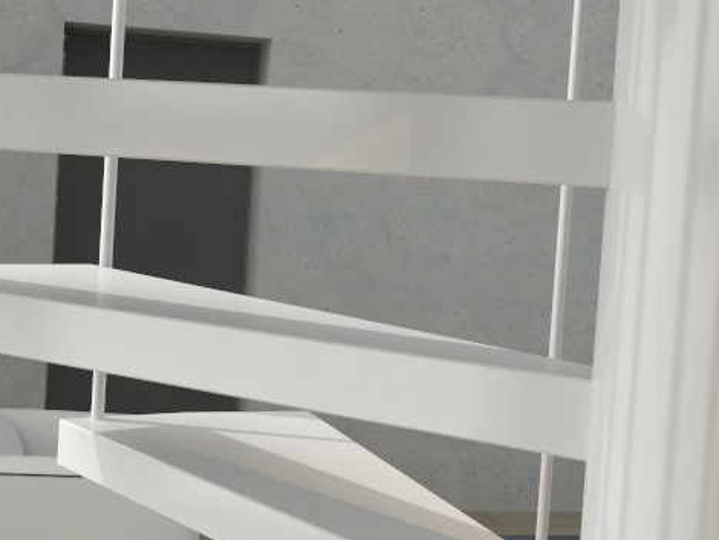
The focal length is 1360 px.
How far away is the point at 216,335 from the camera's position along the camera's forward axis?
1179 millimetres

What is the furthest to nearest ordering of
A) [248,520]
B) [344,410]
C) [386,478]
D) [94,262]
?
[94,262], [386,478], [248,520], [344,410]

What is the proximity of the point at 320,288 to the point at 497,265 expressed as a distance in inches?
33.1

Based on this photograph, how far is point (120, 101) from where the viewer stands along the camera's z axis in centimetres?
103

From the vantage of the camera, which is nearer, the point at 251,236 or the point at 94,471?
the point at 94,471

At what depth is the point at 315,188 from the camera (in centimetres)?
605

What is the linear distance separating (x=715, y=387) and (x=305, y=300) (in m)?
5.23

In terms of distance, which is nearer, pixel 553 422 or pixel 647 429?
pixel 647 429

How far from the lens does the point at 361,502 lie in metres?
1.41

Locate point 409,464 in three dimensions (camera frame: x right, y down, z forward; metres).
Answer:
(0.23, 0.89, 6.25)

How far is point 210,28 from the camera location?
5.88m

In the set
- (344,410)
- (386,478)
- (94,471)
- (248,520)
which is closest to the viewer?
(344,410)

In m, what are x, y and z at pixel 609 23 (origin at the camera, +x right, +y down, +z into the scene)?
(1.16, -1.14, 6.30)

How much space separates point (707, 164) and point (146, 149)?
0.42 meters

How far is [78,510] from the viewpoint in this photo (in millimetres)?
3633

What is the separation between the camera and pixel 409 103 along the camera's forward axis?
3.20 ft

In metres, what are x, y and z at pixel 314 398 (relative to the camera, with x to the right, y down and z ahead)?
(-0.04, 0.11, 1.12)

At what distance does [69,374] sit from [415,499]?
196 inches

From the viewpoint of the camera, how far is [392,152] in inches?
38.6

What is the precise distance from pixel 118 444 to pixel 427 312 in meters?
4.64

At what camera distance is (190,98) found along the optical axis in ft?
3.33

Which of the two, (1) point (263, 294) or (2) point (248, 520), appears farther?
(1) point (263, 294)

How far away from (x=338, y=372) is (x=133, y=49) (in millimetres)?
5255
